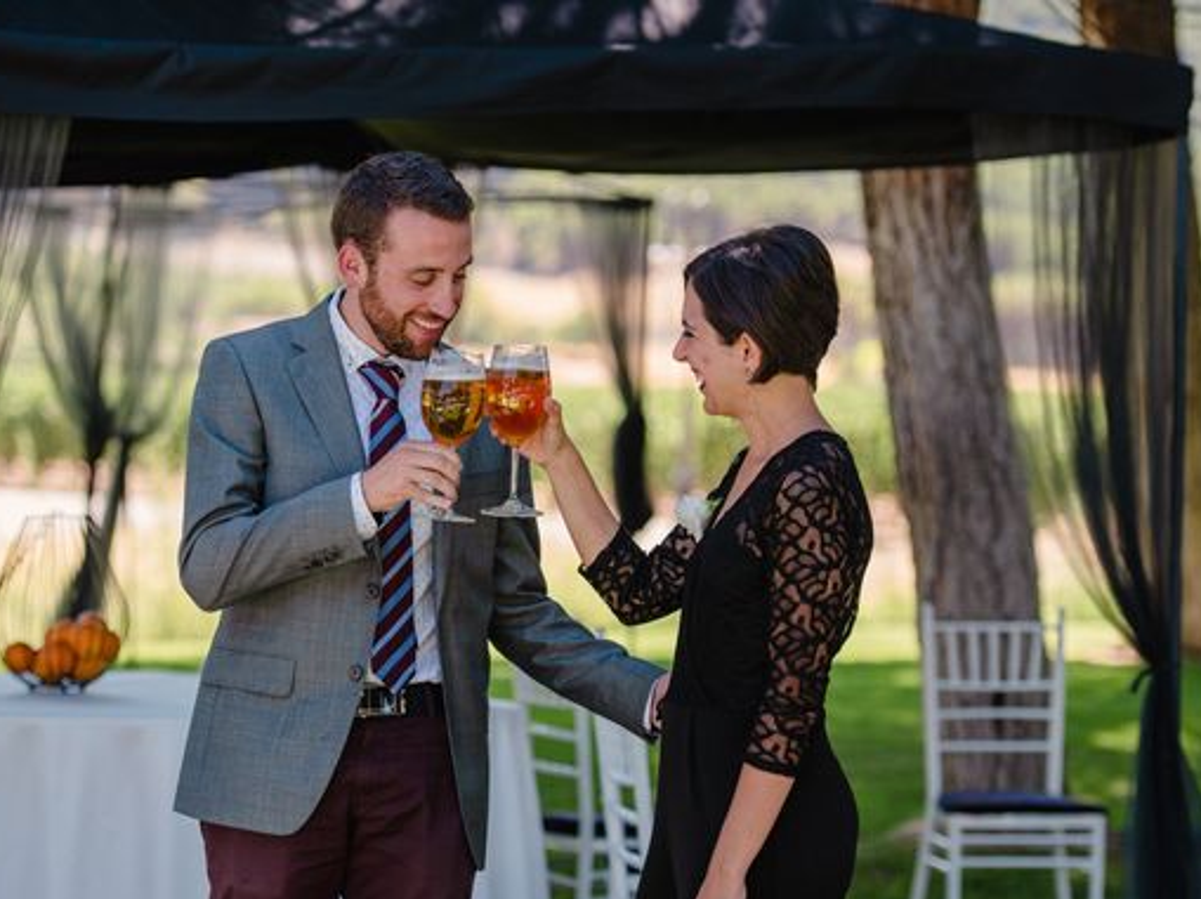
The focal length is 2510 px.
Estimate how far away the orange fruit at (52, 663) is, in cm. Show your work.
Edges: (34, 663), (75, 663)
Actual span ≈ 9.6 cm
Span in pixels = 75 - 34 = 41 px
Distance = focal length × actual span / span in pixels = 2510 × 9.6 / 41 = 587.7 cm
